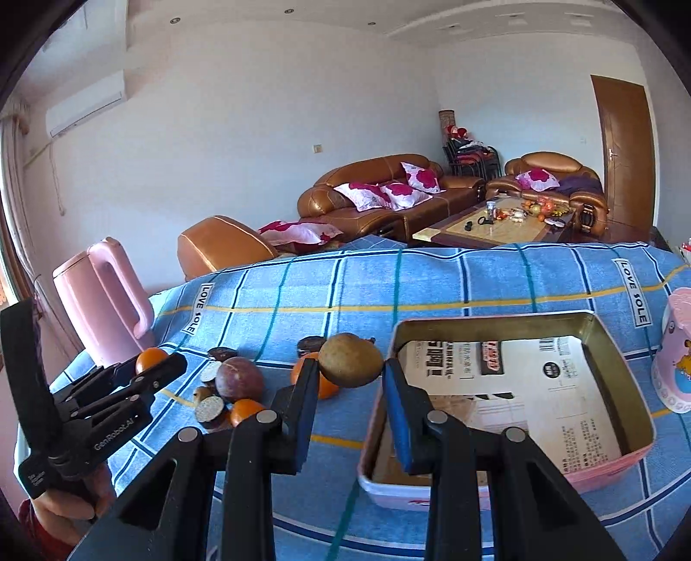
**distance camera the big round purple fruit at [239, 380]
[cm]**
21.8 cm or so.

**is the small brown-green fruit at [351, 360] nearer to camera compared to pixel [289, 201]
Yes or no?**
yes

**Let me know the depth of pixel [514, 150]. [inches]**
Close to 112.7 in.

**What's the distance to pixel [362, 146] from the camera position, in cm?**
Its depth is about 272.9 cm.

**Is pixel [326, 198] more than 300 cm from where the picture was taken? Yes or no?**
no

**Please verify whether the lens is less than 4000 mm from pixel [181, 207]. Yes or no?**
yes

